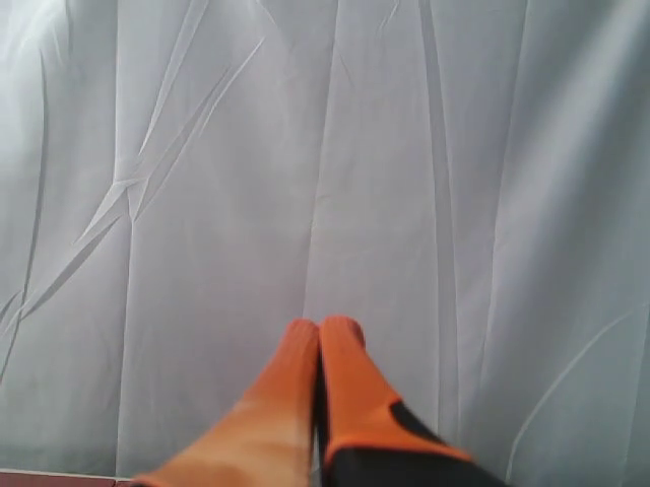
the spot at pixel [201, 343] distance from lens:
28.3 in.
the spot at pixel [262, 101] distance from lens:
27.0 in.
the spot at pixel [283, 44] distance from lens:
26.6 in.
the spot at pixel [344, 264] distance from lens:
28.2 in.
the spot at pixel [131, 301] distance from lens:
27.8 in.
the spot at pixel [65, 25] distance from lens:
25.7 in.
